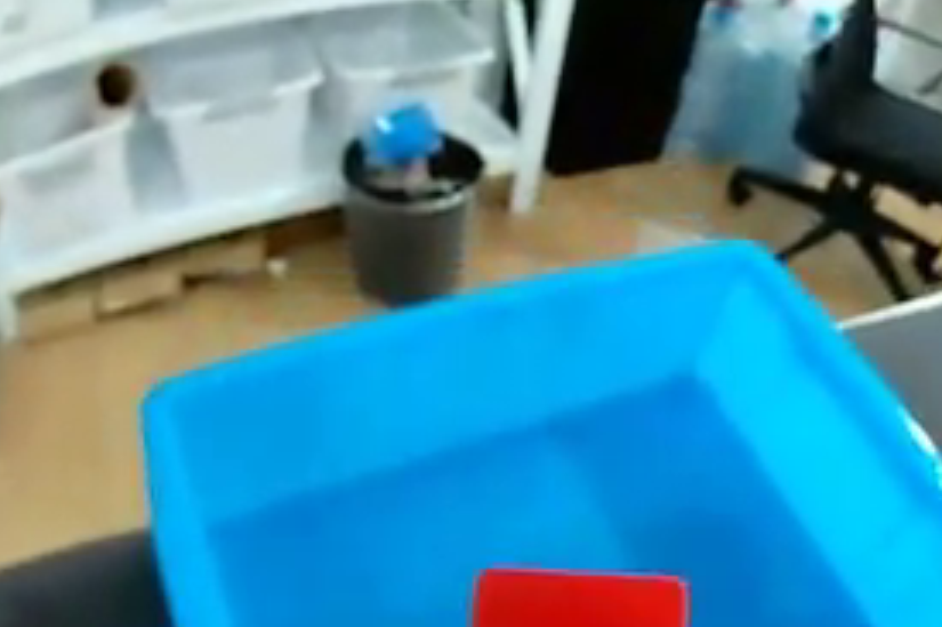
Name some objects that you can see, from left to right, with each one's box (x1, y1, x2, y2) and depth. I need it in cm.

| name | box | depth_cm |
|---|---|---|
| white plastic container | [144, 27, 322, 199] | 104.8 |
| white plastic container | [319, 3, 493, 140] | 120.2 |
| gray trash can | [343, 137, 483, 305] | 120.5 |

